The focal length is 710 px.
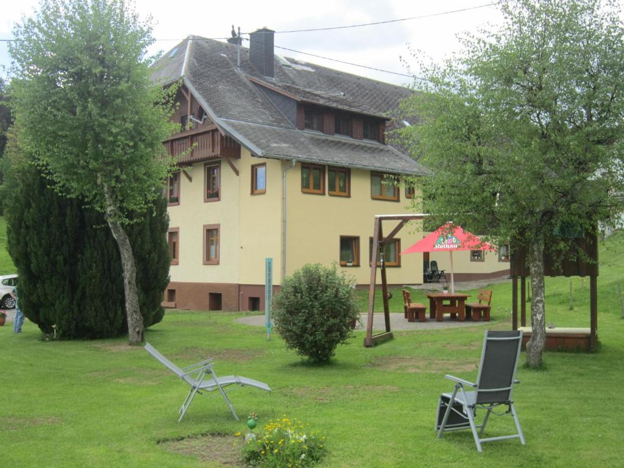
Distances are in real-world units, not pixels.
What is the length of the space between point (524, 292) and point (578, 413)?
6.57 metres

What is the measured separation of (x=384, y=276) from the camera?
15578 mm

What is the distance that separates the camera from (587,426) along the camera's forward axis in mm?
7285

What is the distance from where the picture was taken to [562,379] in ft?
33.6

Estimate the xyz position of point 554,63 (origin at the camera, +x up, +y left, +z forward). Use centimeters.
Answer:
(245, -349, 1018)

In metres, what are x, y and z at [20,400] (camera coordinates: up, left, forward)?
(-2.17, 3.79, 9.20)

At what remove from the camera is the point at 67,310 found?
16.4m

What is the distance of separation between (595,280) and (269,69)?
21124mm

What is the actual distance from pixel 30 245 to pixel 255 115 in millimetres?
12404

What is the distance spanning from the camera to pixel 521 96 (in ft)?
34.2

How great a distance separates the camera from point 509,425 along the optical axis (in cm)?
733

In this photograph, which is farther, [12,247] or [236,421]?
[12,247]

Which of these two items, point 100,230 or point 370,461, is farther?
point 100,230

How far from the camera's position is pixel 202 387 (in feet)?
25.9

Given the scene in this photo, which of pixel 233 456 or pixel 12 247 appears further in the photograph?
pixel 12 247

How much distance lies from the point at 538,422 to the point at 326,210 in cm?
1952

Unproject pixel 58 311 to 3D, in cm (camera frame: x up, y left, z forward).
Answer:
(-179, 583, 1630)

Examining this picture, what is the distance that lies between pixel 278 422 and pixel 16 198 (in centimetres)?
1266

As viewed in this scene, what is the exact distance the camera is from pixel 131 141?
14.7 m

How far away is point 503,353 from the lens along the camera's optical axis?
6.74m

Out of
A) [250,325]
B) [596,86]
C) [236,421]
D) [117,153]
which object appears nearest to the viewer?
[236,421]

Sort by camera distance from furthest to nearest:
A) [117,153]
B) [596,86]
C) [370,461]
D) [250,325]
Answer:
[250,325] > [117,153] > [596,86] > [370,461]

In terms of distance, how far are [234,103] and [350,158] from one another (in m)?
4.90
